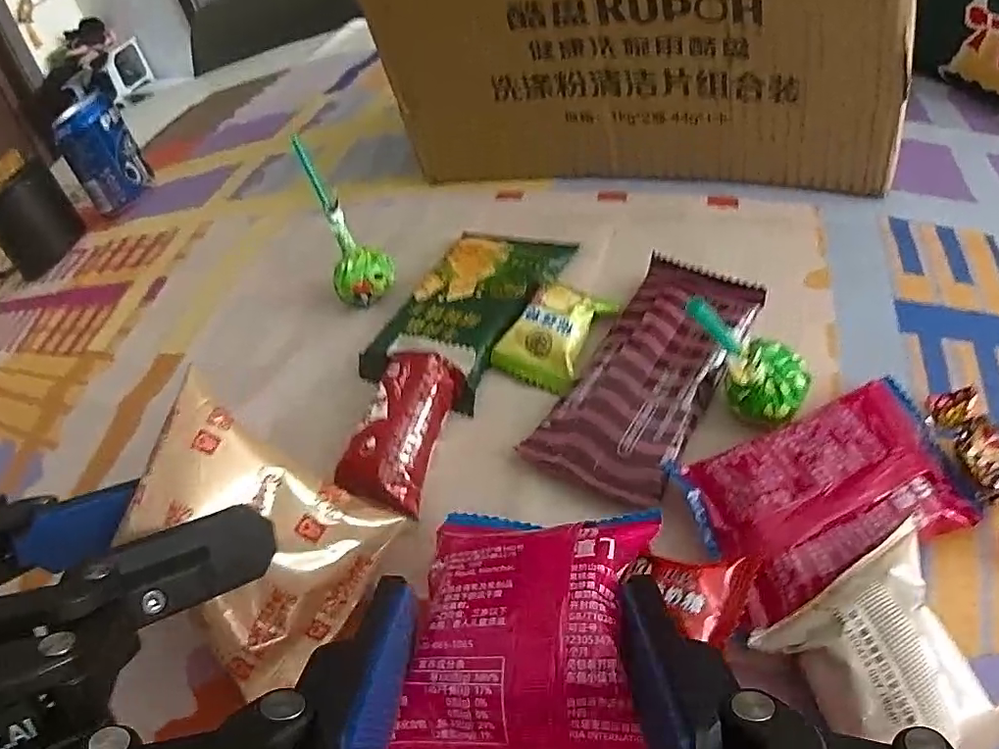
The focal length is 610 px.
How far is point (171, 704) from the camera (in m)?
0.157
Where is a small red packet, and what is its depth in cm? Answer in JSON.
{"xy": [384, 463], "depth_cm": 17.4}
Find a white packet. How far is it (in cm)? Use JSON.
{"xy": [879, 662], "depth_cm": 10.2}
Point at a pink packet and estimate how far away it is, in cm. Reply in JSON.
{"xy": [515, 684], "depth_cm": 10.0}
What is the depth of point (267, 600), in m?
0.142
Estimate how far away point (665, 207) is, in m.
0.246
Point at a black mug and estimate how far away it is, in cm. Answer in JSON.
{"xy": [35, 224], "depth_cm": 39.5}
